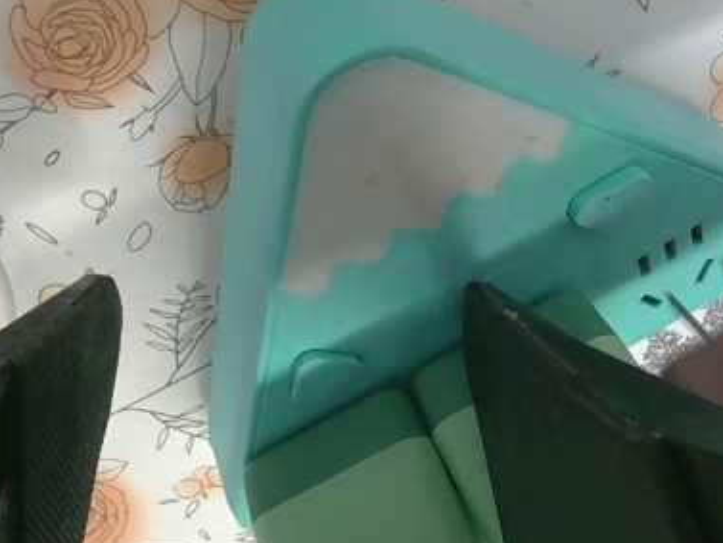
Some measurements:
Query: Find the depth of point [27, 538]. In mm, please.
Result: around 98 millimetres
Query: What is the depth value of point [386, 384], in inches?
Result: around 6.3 inches
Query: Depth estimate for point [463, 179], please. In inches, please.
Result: around 5.1 inches
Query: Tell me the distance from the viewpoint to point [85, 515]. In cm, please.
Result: around 12.7 centimetres
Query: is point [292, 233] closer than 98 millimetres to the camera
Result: no
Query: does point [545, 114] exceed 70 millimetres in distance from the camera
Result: yes
